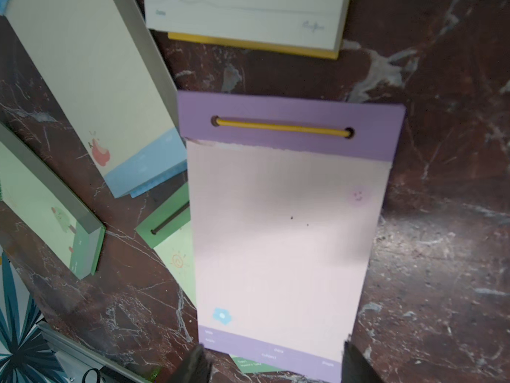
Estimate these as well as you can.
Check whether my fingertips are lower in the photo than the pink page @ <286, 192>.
yes
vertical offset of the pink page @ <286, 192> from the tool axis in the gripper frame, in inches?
1.8 in up
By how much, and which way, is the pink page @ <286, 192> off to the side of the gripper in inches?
0.2 in to the right
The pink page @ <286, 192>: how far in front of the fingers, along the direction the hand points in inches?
1.7 in
